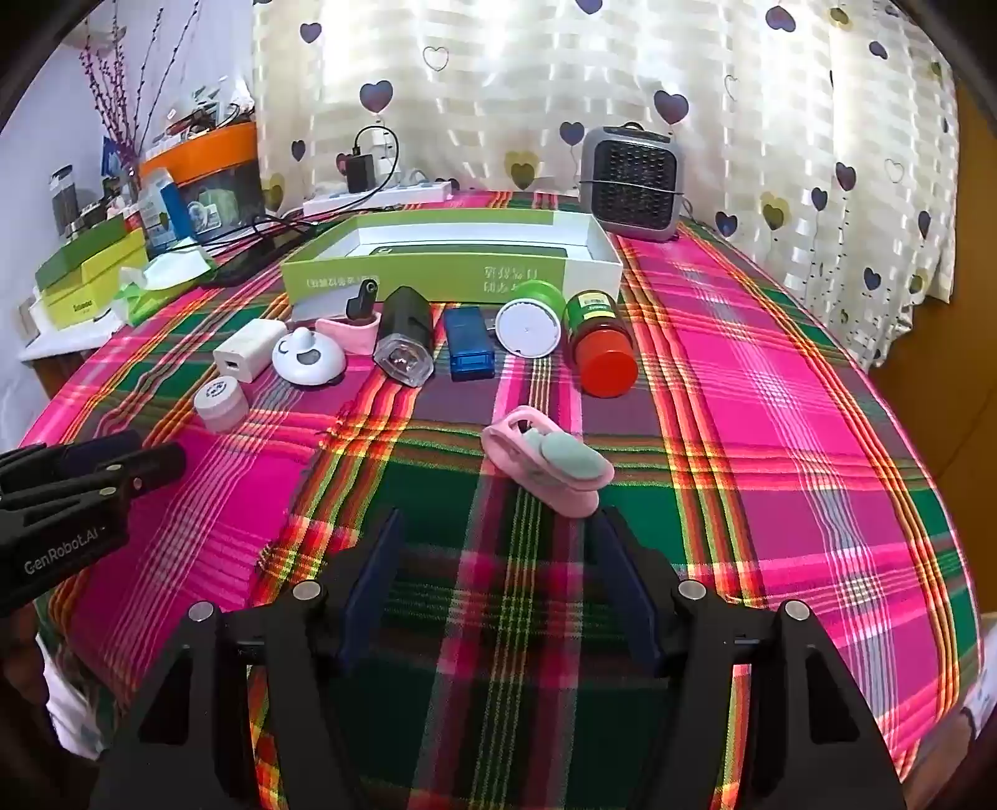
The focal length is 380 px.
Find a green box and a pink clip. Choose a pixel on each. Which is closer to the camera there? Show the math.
Green box: pixel (452, 254), depth ≈ 22.2 cm
Pink clip: pixel (569, 496), depth ≈ 12.7 cm
Compare the depths: 12.7 < 22.2
Closer: pink clip
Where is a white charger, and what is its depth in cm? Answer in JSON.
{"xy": [243, 356], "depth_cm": 17.6}
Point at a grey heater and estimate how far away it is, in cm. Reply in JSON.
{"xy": [631, 170], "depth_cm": 33.4}
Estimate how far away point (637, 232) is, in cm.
37.7
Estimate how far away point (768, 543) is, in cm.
11.4
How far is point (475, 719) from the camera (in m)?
0.079
